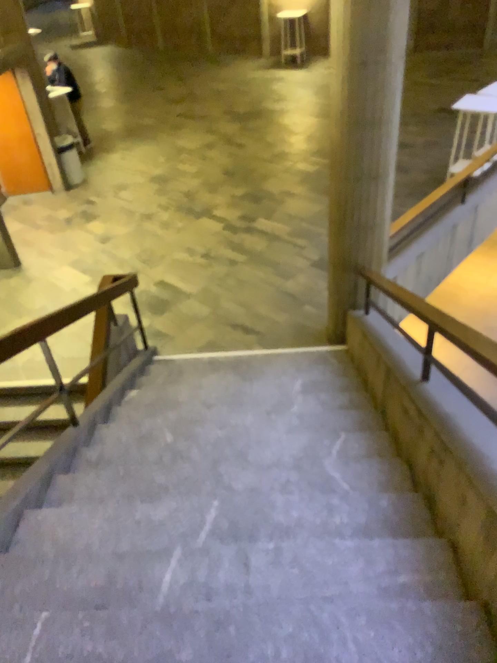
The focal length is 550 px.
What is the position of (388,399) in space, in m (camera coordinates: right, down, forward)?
(0.84, 0.44, 3.26)

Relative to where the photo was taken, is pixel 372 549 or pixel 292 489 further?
pixel 292 489

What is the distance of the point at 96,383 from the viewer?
3.84 metres

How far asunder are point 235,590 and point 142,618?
352 millimetres

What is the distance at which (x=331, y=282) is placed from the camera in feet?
16.0

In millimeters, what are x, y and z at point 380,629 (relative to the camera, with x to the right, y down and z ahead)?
(434, 992, 1777)

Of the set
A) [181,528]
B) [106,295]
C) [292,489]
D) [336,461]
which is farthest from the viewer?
[106,295]

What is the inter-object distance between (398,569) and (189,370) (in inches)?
122

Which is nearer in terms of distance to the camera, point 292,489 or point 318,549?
point 318,549

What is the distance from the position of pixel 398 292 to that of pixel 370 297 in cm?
138

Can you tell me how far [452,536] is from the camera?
2.10 m

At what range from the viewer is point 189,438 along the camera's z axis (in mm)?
3453

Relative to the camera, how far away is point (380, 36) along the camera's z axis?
12.1ft

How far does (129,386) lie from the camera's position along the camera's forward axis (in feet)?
14.7

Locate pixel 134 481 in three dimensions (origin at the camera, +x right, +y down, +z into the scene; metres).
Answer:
(-0.61, 0.84, 2.93)

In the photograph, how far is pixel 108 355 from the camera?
4.79 m

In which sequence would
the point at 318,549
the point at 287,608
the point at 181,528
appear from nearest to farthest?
the point at 287,608
the point at 318,549
the point at 181,528

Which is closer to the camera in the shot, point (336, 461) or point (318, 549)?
point (318, 549)

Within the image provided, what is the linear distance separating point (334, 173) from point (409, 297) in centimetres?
178

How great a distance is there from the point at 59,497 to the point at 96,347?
118 cm

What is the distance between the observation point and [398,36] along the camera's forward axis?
3.70 metres

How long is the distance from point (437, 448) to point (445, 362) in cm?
45

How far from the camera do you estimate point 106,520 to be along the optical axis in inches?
101
